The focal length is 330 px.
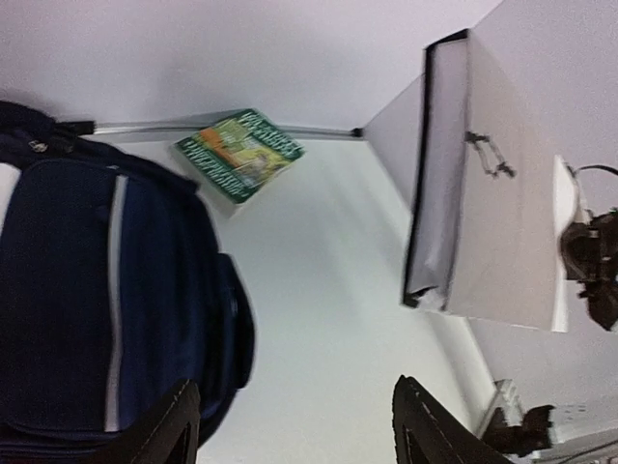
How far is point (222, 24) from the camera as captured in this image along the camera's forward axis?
0.364 meters

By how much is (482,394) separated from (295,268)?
1.758 ft

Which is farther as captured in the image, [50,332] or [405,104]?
[405,104]

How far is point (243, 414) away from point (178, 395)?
0.295 meters

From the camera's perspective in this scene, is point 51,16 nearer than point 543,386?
Yes

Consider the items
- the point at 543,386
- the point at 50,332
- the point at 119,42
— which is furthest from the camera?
the point at 543,386

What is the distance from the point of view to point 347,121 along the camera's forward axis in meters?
0.772

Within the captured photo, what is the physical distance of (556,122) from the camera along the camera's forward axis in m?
0.505

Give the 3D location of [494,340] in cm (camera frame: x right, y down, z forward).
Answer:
(46.5, 27.4, 66.2)

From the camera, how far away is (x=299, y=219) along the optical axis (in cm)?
52.3

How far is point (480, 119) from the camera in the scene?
160mm

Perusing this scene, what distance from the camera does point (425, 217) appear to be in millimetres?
158

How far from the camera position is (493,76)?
6.96 inches

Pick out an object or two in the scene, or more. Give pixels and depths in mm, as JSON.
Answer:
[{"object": "bag", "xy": [88, 291], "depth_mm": 223}]

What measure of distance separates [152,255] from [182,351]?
0.087 metres

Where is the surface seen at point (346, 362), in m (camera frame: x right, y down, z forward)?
(0.064, 0.193, 0.437)

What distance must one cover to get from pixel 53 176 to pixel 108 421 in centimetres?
21.8

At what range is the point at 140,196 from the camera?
0.288 metres
